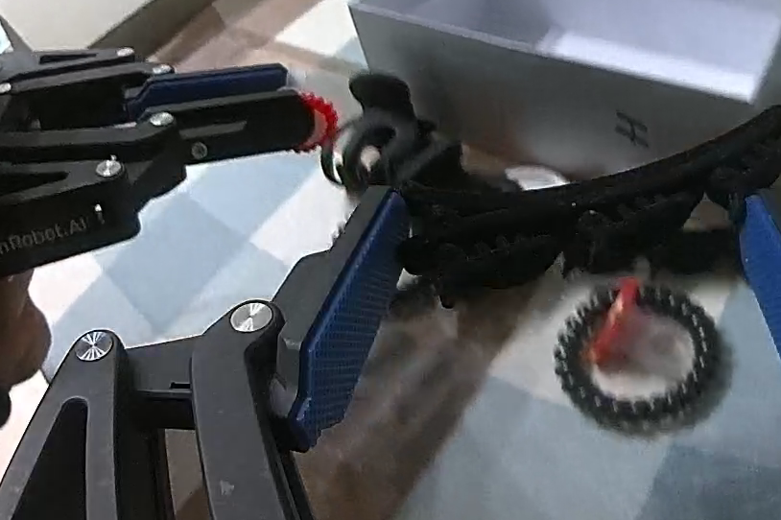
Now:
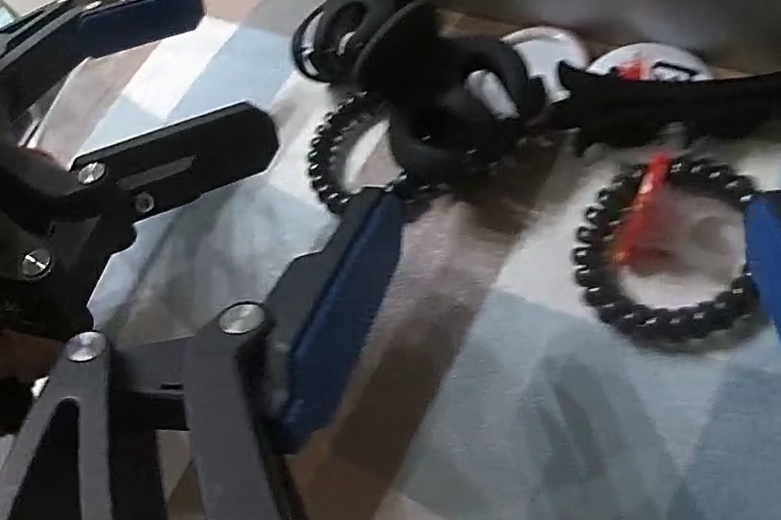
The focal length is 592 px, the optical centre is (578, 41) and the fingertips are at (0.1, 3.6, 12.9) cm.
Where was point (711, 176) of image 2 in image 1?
[670, 302]
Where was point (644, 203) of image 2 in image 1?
[615, 315]
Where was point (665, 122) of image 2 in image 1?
[636, 256]
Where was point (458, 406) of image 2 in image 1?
[451, 464]
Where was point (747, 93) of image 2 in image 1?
[704, 235]
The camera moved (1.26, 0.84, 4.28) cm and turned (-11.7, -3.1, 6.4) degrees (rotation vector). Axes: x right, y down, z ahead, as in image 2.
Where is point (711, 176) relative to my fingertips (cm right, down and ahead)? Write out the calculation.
Match in image 1: (670, 302)
Lens distortion: too large to triangulate
Depth by eye: about 14.9 cm
Right of the camera: about 3.5 cm
Down from the camera: about 3.5 cm
From the fingertips = (right, down, depth) - fingertips = (3.5, 3.5, 14.9) - (0.1, 3.6, 12.9) = (3.4, -0.1, 2.0) cm
Between the fingers? no
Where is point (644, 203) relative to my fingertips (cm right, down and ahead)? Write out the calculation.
Match in image 1: (615, 315)
Lens distortion: too large to triangulate
Depth by eye: about 13.5 cm
Right of the camera = (x - centre x) * depth / focal length = (644 - 578) * 13.5 / 592 = 1.5 cm
Down from the camera = (y - centre y) * depth / focal length = (203 - 41) * 13.5 / 592 = 3.7 cm
From the fingertips = (right, down, depth) - fingertips = (1.5, 3.7, 13.5) - (0.1, 3.6, 12.9) = (1.4, 0.1, 0.6) cm
Between the fingers? maybe
